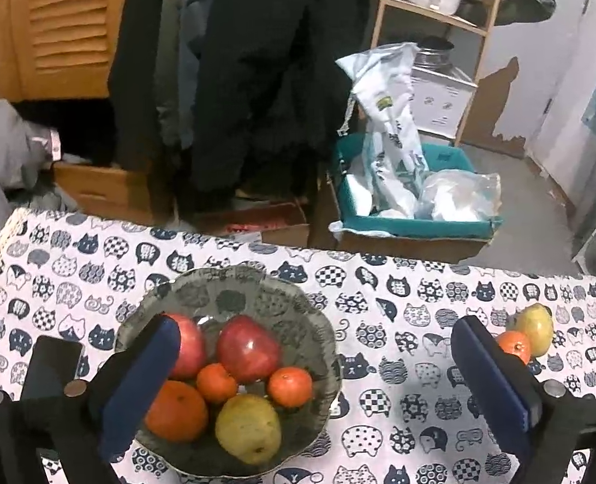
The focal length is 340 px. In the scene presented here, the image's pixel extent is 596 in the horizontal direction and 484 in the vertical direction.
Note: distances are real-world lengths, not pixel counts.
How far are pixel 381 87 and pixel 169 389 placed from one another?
548mm

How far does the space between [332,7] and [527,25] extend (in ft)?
4.666

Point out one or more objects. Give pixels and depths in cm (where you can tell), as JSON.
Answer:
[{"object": "wooden shelf", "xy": [444, 17], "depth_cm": 60.9}, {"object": "grey patterned bowl", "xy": [311, 328], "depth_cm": 37.5}, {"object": "yellow-green pear", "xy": [537, 328], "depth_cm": 37.3}, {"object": "loose mandarin", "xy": [516, 347]}, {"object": "black phone", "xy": [52, 369], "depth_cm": 30.4}, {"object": "yellow pear", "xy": [248, 429], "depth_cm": 25.8}]

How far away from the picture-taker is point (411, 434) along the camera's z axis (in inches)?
12.51

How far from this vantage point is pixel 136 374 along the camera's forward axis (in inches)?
3.21

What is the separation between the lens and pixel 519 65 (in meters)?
1.294

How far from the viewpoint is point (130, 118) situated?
1.860ft

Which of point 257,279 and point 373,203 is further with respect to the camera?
point 373,203

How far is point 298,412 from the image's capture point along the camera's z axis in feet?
1.077

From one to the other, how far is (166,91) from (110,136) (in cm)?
41.6

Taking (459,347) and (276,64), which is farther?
(276,64)

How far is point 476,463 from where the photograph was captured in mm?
292

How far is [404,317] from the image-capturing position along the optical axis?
1.393 ft

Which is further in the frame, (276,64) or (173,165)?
(173,165)

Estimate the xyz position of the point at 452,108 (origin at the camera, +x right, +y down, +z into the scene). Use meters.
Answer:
(0.391, -0.335, 0.739)

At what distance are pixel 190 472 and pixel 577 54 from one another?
2201 millimetres

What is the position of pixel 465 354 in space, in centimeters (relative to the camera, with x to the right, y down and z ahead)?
(5.4, 3.8, 9.6)

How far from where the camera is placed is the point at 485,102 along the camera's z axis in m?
1.486
